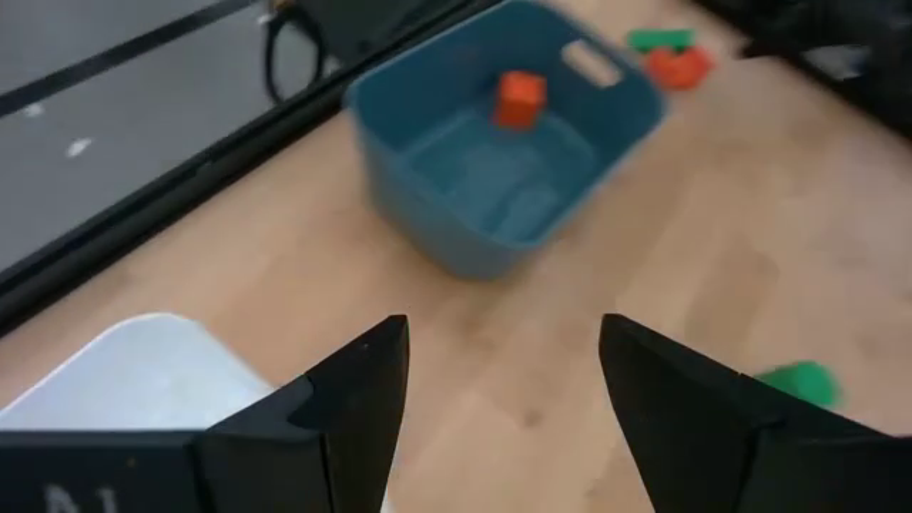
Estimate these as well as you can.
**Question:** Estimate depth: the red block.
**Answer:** 0.359 metres

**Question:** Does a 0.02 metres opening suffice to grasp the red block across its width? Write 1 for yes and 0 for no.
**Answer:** 0

